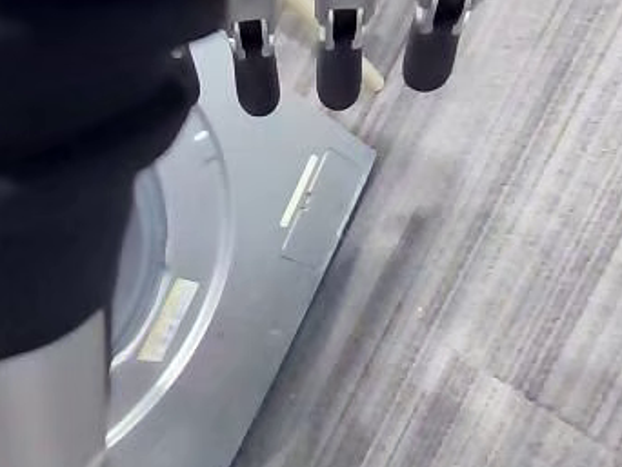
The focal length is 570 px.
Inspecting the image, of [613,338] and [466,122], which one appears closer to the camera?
[613,338]

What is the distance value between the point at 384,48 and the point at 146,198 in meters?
0.481

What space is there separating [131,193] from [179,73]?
1.5 centimetres

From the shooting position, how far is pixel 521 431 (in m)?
0.593

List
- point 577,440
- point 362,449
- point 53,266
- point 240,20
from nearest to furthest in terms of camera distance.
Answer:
point 53,266 → point 240,20 → point 577,440 → point 362,449

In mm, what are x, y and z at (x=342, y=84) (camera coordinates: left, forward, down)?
(-10, 189, -49)

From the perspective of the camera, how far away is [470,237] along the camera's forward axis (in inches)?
26.37

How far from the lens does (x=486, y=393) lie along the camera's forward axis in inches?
24.28

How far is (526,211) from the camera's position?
64.7 centimetres

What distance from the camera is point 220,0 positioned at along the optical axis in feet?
0.220

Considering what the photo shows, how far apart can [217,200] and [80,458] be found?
1.562 ft

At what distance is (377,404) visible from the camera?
26.34 inches

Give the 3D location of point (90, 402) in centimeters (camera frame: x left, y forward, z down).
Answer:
(3.0, 7.6, 2.3)

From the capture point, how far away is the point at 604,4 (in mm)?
668

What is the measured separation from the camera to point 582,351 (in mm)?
586

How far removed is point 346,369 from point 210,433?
0.173m

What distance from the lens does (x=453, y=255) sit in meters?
0.673

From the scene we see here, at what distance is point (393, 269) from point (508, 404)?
7.26 inches

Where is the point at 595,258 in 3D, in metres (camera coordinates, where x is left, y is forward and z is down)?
(-0.272, 0.600, 0.022)

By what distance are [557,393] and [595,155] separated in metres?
0.241

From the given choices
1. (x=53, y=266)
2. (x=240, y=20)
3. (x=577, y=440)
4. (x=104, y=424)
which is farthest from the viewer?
(x=577, y=440)

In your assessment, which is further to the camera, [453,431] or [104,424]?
[453,431]

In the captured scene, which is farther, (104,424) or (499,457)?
(499,457)
